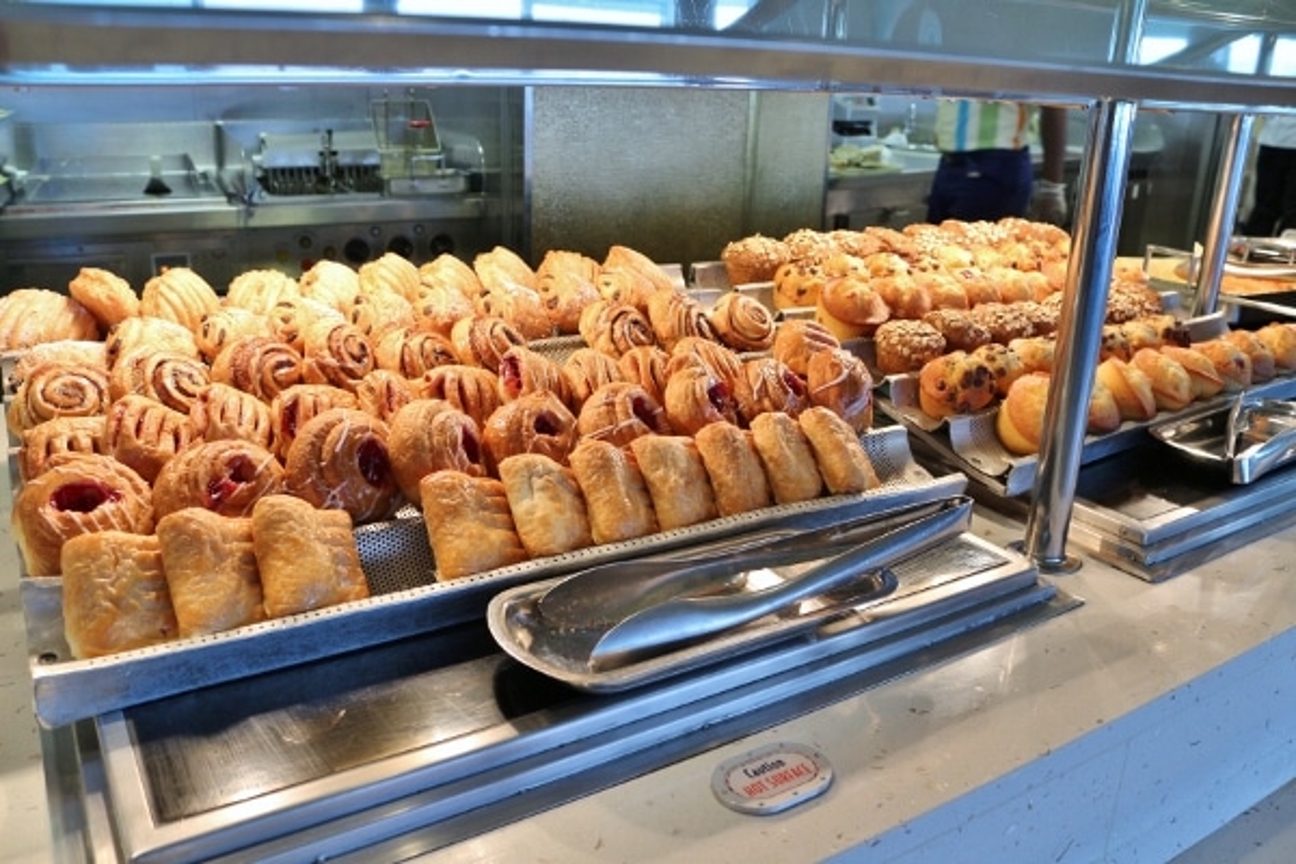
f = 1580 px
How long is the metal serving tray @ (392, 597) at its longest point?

560 mm.

